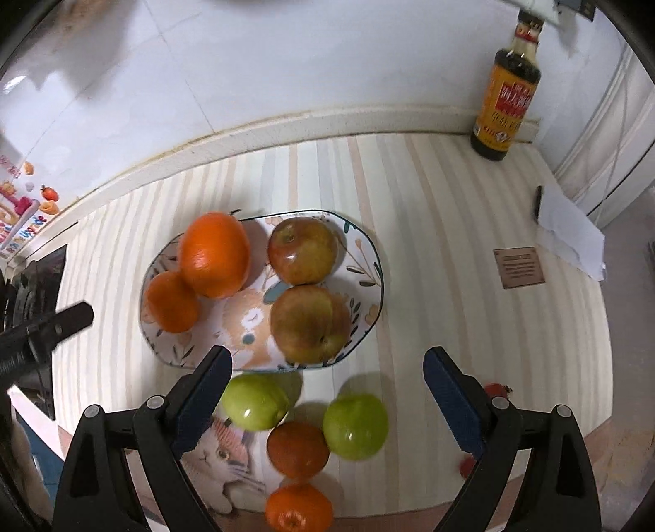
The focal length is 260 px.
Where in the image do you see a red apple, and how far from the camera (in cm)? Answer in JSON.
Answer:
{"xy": [304, 250], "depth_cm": 21.2}

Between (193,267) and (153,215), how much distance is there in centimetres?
22.4

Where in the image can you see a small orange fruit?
[298, 509]

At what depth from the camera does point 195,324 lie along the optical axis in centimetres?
25.4

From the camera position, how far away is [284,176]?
0.328m

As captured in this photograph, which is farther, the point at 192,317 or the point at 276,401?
the point at 192,317

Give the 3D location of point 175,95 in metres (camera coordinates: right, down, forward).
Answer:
(-0.204, -0.234, 0.243)

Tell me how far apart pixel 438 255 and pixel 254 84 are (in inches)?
12.27

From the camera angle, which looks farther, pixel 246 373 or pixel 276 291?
pixel 276 291

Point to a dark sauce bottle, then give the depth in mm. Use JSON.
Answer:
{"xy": [506, 97], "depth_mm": 209}

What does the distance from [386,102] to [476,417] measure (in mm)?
377

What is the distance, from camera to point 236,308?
257mm

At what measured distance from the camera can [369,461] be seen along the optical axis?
0.628 ft

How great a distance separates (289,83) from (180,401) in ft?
1.142

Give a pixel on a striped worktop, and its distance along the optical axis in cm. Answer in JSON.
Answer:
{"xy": [432, 228], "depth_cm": 27.7}

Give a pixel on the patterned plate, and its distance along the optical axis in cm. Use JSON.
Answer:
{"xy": [366, 262], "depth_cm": 24.5}

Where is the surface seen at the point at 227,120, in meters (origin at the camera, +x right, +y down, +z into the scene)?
(-0.144, -0.214, 0.309)

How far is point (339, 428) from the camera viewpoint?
6.66 inches

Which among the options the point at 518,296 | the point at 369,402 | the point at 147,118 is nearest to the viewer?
the point at 369,402

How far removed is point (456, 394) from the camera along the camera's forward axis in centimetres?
7.4

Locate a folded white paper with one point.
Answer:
(569,232)

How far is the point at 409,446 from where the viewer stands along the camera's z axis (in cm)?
19.3

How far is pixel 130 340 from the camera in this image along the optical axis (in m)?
0.263
